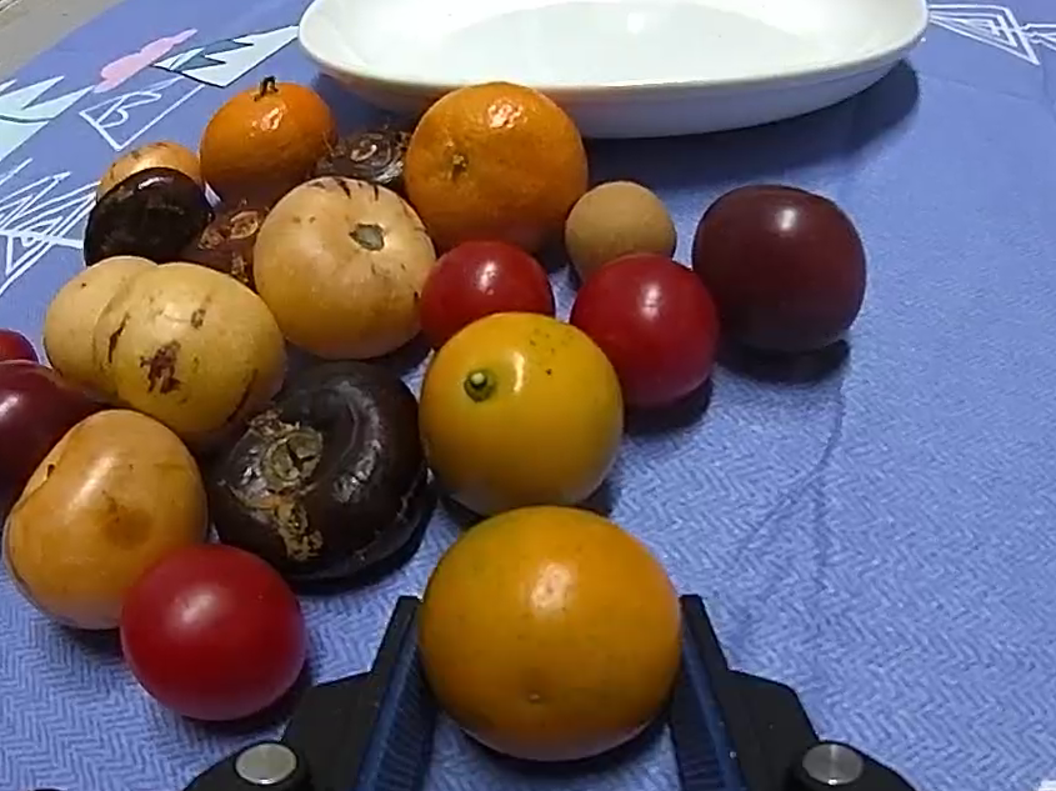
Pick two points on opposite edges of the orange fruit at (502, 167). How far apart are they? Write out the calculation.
True span: about 4.5 cm
Edges: (405, 167), (586, 167)
Apparent span = 586 - 405 = 181 px
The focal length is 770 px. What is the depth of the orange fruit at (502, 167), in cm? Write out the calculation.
Depth = focal length * true span / apparent span = 770 * 4.5 / 181 = 19.1 cm
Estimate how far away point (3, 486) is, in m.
0.138
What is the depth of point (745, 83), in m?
0.193
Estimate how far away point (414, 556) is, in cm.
14.3
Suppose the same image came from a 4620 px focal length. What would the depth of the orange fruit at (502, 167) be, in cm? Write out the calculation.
Depth = focal length * true span / apparent span = 4620 * 4.5 / 181 = 114.9 cm
